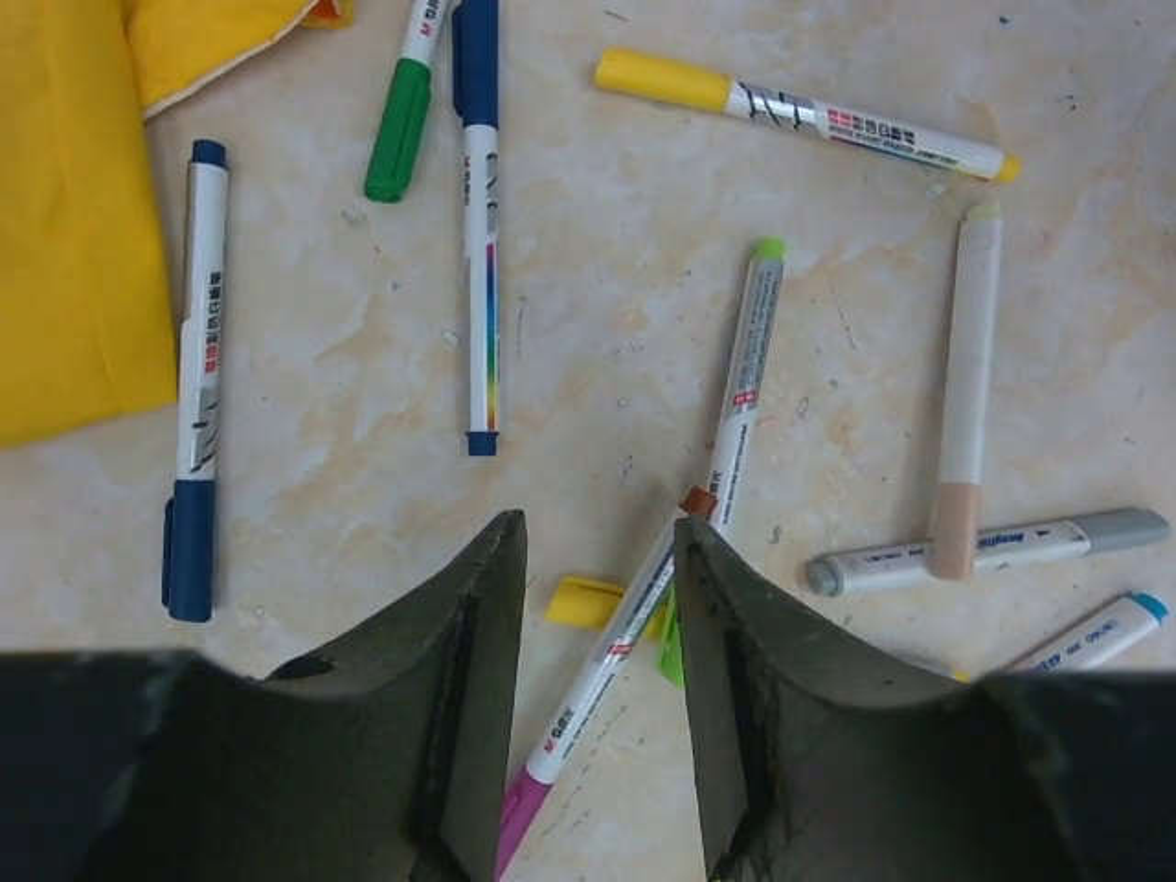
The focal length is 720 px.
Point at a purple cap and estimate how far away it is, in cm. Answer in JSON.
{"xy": [524, 798], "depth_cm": 21.4}
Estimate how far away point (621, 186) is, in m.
0.229
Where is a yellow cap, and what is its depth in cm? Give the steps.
Position in the image: (627, 72)
Opposite edges: (598, 65), (727, 93)
Size in pixels = √((727 − 598)² + (93 − 65)²) = 132 px
Physical size ≈ 4.1 cm
Depth = focal length × physical size ÷ size in pixels = 720 × 4.1 ÷ 132 = 22.4 cm
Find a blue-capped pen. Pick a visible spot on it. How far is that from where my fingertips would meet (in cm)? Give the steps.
Where the fingertips would meet: at (602, 534), depth ≈ 14.9 cm
Blue-capped pen: at (190, 515), depth ≈ 20.7 cm
Ahead = object depth − fingertip depth = 20.7 − 14.9 = 5.8 cm
Right of the fingertips ≈ -12.0 cm
Down from the fingertips ≈ 0.2 cm
Straight-line distance = √(ahead² + right² + down²) = √(5.8² + (-12.0)² + 0.2²) = 13.3 cm
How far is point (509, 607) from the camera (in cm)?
12.4
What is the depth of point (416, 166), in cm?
22.3
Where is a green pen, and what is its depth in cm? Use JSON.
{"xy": [407, 109], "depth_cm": 21.3}
